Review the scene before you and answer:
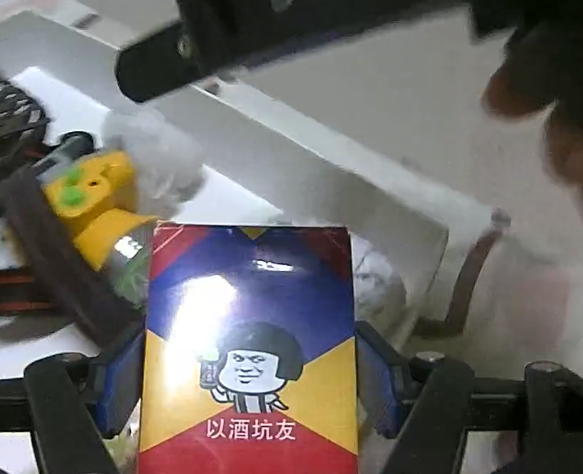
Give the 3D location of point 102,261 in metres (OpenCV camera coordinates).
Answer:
(-0.078, 0.011, 0.212)

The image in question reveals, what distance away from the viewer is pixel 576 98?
11.1 centimetres

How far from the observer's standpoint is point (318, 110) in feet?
1.27

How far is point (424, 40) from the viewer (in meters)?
0.49

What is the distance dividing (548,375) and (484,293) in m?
0.21

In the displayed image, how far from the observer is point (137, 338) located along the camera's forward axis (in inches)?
5.22

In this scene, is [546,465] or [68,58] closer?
[546,465]

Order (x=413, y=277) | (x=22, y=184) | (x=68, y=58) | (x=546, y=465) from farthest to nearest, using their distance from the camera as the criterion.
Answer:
(x=68, y=58) → (x=413, y=277) → (x=22, y=184) → (x=546, y=465)

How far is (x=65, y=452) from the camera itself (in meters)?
0.07

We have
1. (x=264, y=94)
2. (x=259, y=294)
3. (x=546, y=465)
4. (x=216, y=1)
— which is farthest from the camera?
(x=264, y=94)

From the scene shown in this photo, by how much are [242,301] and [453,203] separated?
224mm

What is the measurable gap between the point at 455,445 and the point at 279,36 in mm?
75

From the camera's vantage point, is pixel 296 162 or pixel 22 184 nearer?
pixel 22 184

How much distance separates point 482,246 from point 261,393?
0.732 feet

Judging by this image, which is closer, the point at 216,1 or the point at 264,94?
the point at 216,1

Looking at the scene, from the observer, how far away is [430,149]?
0.39m

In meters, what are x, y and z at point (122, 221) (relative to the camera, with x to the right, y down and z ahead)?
(-0.073, -0.006, 0.224)

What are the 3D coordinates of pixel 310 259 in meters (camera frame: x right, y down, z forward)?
(0.005, 0.006, 0.145)

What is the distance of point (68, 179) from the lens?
0.22 meters

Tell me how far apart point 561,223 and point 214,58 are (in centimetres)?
35.3

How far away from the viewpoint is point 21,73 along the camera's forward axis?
1.083ft

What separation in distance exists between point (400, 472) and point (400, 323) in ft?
0.57

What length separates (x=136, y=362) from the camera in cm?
12.7
